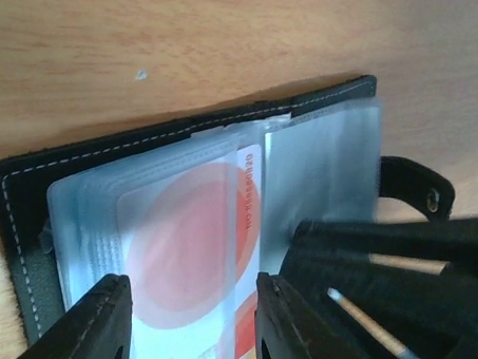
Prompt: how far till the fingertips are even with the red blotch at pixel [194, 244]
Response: 2.8 cm

